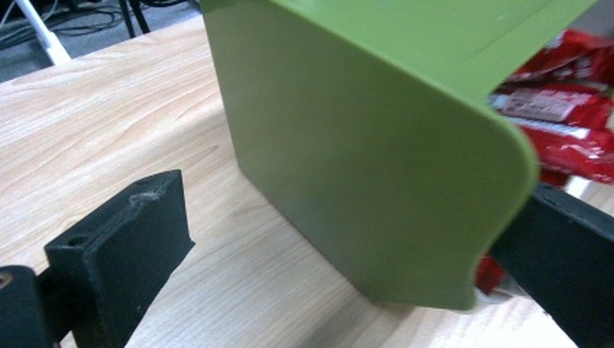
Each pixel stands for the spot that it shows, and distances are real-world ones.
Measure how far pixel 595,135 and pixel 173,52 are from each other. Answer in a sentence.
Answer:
The estimated distance from pixel 173,52 to pixel 595,135 is 0.328 meters.
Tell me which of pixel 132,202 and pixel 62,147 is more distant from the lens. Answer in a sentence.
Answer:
Of pixel 132,202 and pixel 62,147, the one sitting further away is pixel 62,147.
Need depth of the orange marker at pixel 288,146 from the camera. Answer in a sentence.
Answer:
I'd need a view that shows the orange marker, and this one doesn't.
